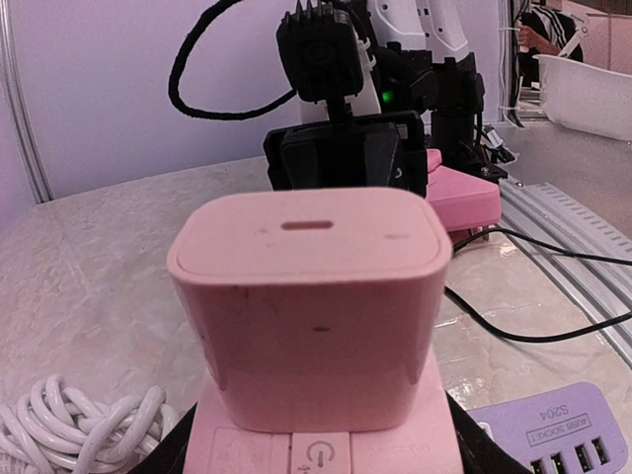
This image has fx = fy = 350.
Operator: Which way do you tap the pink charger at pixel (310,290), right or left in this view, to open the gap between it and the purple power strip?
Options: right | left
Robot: left
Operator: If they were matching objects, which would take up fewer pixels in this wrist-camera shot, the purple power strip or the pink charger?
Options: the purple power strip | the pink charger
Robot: the purple power strip
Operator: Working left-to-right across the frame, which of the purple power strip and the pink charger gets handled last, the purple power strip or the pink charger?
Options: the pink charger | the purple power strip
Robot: the purple power strip
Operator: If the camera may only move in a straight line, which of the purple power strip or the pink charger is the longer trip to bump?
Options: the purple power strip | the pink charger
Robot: the purple power strip
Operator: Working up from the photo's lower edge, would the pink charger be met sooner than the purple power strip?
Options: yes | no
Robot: no
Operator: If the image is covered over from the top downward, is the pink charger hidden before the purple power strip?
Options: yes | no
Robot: yes
